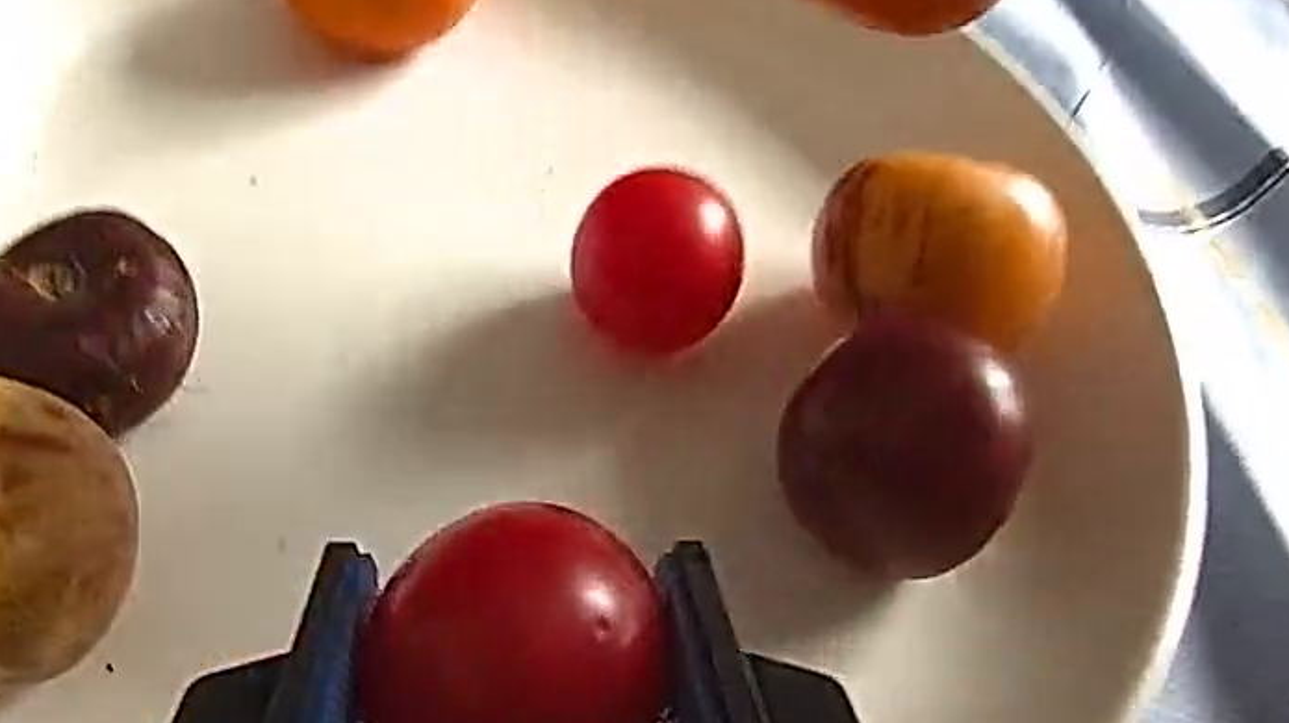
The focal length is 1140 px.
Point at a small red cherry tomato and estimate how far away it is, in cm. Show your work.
Position in the image: (653, 258)
Edge pixels: (657, 167), (657, 360)
Size in pixels = 360 - 167 = 193 px
True size ~ 3.2 cm
Distance from the camera = focal length * true size / size in pixels = 1140 * 3.2 / 193 = 18.9 cm
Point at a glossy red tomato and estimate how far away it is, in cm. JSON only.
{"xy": [512, 657], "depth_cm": 10.0}
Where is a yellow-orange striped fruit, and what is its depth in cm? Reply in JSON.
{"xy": [937, 245], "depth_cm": 17.3}
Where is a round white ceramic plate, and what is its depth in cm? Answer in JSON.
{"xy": [1106, 657], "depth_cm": 13.9}
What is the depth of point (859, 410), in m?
0.156
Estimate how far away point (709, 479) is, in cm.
18.4
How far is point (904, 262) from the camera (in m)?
0.174
